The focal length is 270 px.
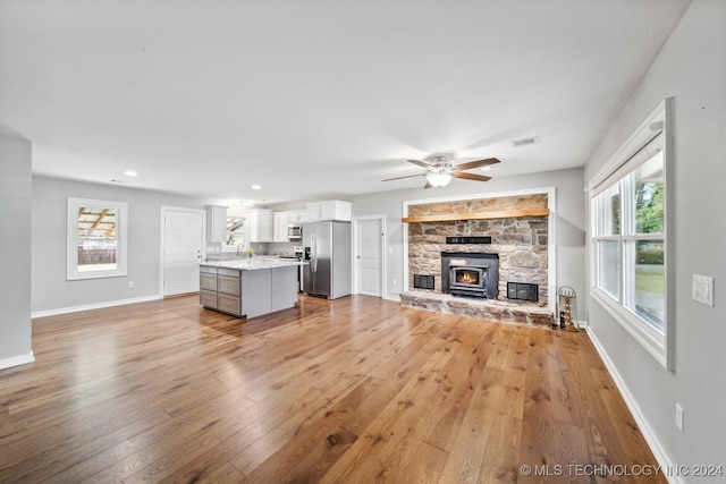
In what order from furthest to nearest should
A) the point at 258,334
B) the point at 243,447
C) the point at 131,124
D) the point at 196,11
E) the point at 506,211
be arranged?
1. the point at 506,211
2. the point at 258,334
3. the point at 131,124
4. the point at 243,447
5. the point at 196,11

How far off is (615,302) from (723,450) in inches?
69.1

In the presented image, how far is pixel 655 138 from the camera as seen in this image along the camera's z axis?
5.75ft

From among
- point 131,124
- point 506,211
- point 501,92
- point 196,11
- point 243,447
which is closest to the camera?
point 196,11

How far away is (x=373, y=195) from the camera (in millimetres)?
6336

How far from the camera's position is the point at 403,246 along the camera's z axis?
5836 mm

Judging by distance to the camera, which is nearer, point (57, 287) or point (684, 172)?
point (684, 172)

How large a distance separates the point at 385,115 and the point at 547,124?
1.58m

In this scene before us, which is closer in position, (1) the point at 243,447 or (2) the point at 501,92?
(1) the point at 243,447

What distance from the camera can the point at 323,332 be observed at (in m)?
3.85

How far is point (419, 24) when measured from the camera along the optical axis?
1391 millimetres

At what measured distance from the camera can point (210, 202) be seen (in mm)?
6969

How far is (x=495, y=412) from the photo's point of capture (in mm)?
2070

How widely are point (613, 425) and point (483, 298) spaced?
3060 millimetres

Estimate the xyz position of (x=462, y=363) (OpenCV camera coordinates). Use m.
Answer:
(1.07, 1.31, 2.90)

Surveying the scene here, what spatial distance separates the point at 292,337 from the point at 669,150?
3.89 metres

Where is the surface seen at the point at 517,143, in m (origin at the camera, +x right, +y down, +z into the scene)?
(1.75, -1.12, 3.05)

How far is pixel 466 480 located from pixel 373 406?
0.82 meters

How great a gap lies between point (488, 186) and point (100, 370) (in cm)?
586

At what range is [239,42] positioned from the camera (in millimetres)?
1511

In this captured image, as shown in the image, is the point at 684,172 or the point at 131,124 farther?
the point at 131,124

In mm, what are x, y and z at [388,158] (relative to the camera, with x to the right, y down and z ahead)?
(341, -1122, 3602)

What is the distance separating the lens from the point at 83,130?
2691mm
